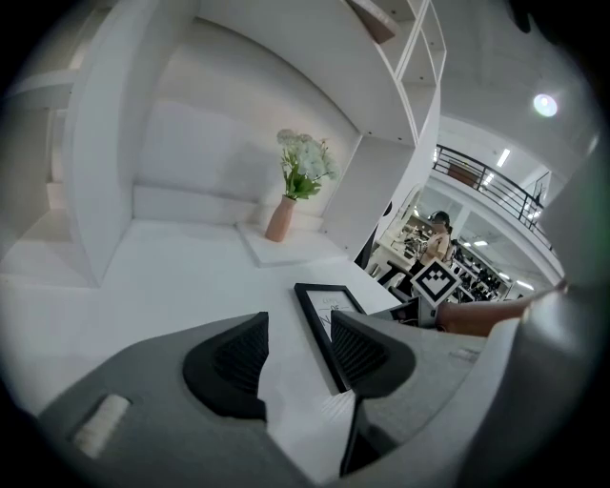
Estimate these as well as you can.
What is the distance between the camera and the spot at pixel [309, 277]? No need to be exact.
0.36 m

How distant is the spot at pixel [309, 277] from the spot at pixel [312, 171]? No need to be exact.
0.25 m

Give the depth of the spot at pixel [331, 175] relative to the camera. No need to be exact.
0.32 m

